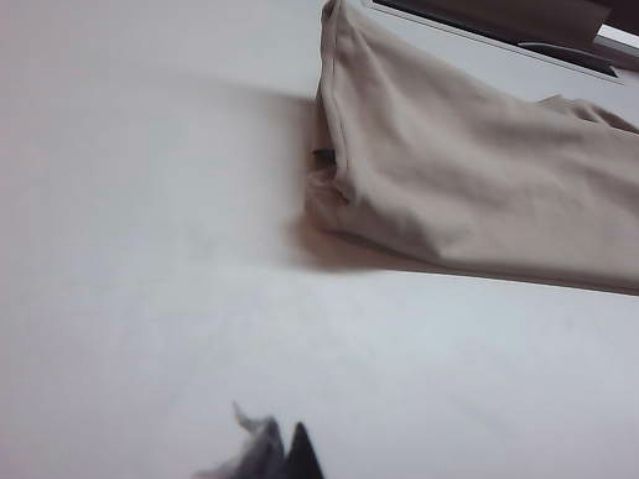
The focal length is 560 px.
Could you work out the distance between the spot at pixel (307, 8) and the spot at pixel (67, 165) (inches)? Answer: about 13.5 in
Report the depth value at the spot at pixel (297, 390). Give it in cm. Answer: about 28.8 cm
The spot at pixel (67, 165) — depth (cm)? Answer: about 33.9 cm
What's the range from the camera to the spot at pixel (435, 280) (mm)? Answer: about 372 mm
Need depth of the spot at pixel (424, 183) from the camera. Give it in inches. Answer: about 15.7 in
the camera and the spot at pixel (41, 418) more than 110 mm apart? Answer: yes
